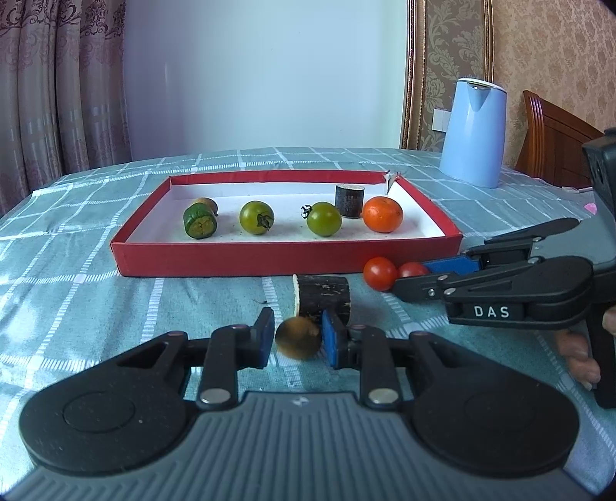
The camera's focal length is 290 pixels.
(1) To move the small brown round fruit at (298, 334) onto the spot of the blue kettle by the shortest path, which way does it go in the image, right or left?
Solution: right
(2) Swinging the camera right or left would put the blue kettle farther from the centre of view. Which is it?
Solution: left
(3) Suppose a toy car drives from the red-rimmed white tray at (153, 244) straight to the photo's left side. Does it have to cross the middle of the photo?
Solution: no
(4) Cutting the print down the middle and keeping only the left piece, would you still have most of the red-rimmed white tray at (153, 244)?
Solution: yes
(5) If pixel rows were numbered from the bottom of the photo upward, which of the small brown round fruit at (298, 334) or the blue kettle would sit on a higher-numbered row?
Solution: the blue kettle
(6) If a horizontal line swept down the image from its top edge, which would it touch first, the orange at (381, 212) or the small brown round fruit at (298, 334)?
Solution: the orange
